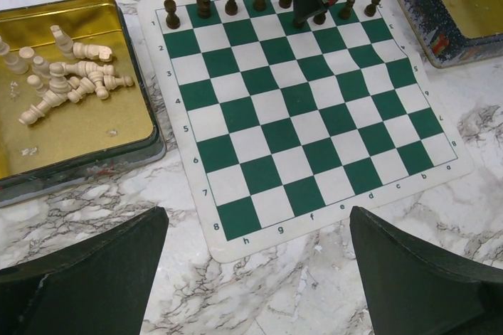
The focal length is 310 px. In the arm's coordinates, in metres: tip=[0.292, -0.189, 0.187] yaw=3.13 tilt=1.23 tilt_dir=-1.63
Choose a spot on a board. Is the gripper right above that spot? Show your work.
Board: pixel (316, 135)
Going straight down, the gripper lands at: (239, 252)
Gap right in the image: about 0.086 m
Gap up in the image: about 0.134 m
Image right, in the arm's axes = (cos(yaw), sin(yaw)) = (cos(3.13), sin(3.13)) = (-1.000, 0.012)
Image up, in the arm's axes = (-sin(yaw), cos(yaw)) = (-0.012, -1.000)
Move = gap right * image right + gap up * image up = 0.086 * (-1.000, 0.012) + 0.134 * (-0.012, -1.000) = (-0.088, -0.133) m
Target = tip + move = (0.292, -0.189) + (-0.088, -0.133) = (0.204, -0.322) m
Length of the move = sqrt((-0.088)^2 + (-0.133)^2) = 0.159 m
Lined up (within 0.02 m)? 0.159 >= 0.02, so no
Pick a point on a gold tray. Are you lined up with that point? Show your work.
Gold tray: pixel (97, 124)
Going straight down, the gripper lands at: (239, 252)
Gap right in the image: about -0.154 m
Gap up in the image: about 0.129 m
Image right, in the arm's axes = (cos(yaw), sin(yaw)) = (cos(3.13), sin(3.13)) = (-1.000, 0.012)
Image up, in the arm's axes = (-sin(yaw), cos(yaw)) = (-0.012, -1.000)
Move = gap right * image right + gap up * image up = -0.154 * (-1.000, 0.012) + 0.129 * (-0.012, -1.000) = (0.152, -0.131) m
Target = tip + move = (0.292, -0.189) + (0.152, -0.131) = (0.444, -0.320) m
Length of the move = sqrt(0.152^2 + (-0.131)^2) = 0.201 m
Lined up (within 0.02 m)? 0.201 >= 0.02, so no
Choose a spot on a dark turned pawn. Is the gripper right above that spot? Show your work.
Dark turned pawn: pixel (172, 20)
Going straight down, the gripper lands at: (239, 252)
Gap right in the image: about -0.089 m
Gap up in the image: about 0.268 m
Image right, in the arm's axes = (cos(yaw), sin(yaw)) = (cos(3.13), sin(3.13)) = (-1.000, 0.012)
Image up, in the arm's axes = (-sin(yaw), cos(yaw)) = (-0.012, -1.000)
Move = gap right * image right + gap up * image up = -0.089 * (-1.000, 0.012) + 0.268 * (-0.012, -1.000) = (0.086, -0.269) m
Target = tip + move = (0.292, -0.189) + (0.086, -0.269) = (0.378, -0.458) m
Length of the move = sqrt(0.086^2 + (-0.269)^2) = 0.282 m
Lined up (within 0.02 m)? 0.282 >= 0.02, so no
